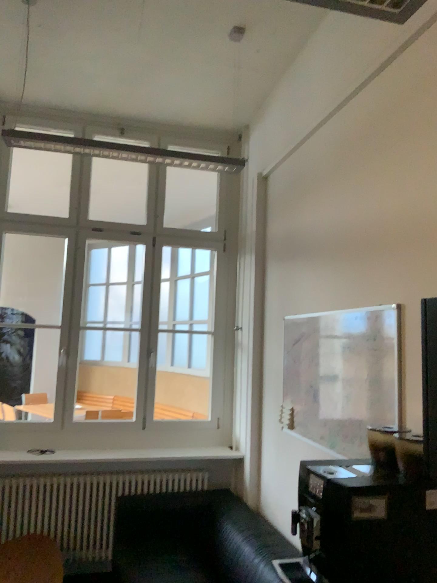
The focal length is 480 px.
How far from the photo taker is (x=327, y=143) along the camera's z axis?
261 centimetres

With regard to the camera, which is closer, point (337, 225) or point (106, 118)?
point (337, 225)

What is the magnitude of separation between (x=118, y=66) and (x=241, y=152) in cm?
135

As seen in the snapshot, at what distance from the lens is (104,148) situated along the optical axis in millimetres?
2760

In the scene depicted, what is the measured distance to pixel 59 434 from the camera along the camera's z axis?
11.9 ft

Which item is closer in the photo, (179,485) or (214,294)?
(179,485)

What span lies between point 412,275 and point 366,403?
59cm

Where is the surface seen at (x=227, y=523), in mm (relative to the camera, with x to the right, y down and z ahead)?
(62, 1468, 2984)

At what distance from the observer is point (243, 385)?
3693 mm

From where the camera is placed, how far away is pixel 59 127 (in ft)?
13.1

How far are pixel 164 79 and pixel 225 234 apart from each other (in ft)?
4.46

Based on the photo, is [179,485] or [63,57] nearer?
[63,57]

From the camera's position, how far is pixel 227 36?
287 cm

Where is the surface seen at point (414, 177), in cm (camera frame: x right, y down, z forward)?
(76, -42, 188)

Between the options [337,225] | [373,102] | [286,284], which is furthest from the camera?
[286,284]

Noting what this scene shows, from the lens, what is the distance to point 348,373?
7.27 feet

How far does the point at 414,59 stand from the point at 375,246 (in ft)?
2.46

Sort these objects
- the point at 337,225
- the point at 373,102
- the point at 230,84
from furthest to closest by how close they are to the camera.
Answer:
the point at 230,84
the point at 337,225
the point at 373,102

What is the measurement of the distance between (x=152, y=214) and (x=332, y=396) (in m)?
2.32

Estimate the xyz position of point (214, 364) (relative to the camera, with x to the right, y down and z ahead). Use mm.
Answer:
(-31, 681, 4168)

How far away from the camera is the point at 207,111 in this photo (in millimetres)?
3785

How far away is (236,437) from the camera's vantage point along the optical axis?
381 centimetres

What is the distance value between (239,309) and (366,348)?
1.84 metres
